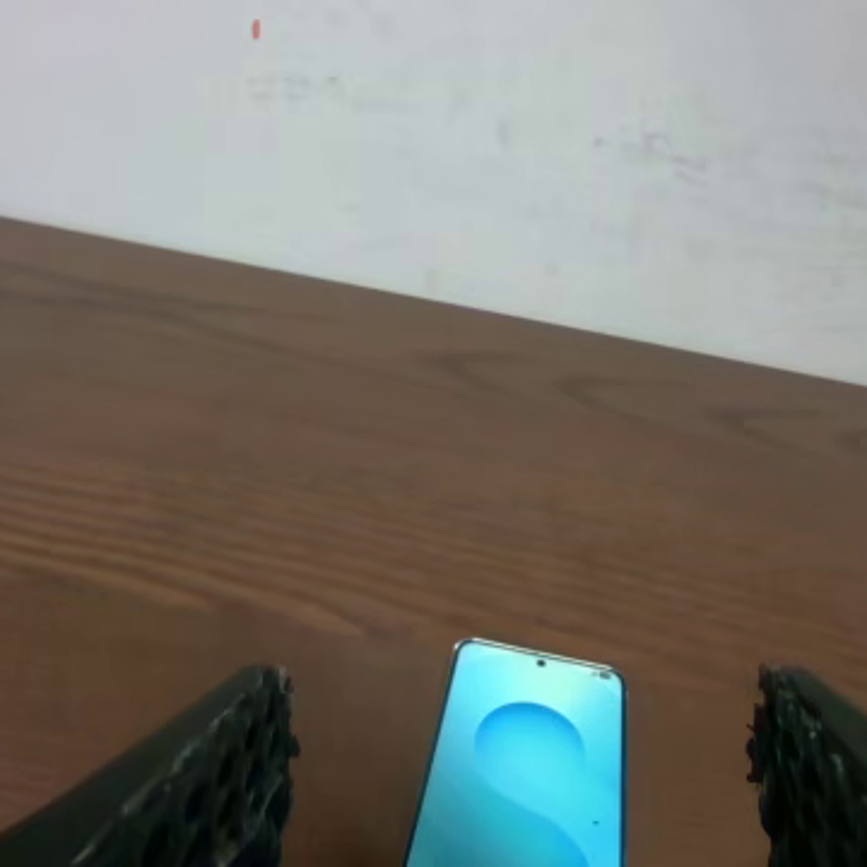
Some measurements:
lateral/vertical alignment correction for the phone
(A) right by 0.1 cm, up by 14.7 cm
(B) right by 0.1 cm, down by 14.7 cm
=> (B)
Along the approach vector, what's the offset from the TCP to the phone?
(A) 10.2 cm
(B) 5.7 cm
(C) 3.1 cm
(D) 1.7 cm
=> (A)
